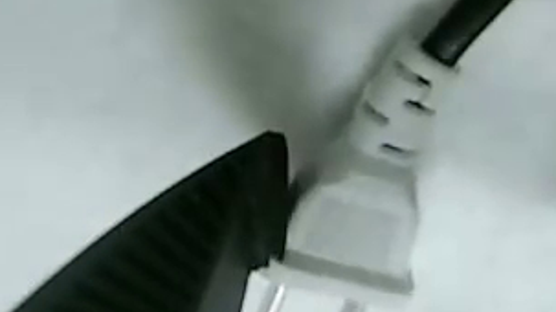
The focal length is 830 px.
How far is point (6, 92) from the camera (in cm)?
13.9
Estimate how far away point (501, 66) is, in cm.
12.4
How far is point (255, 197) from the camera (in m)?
0.120
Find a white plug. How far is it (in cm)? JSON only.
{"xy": [355, 215], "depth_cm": 13.3}
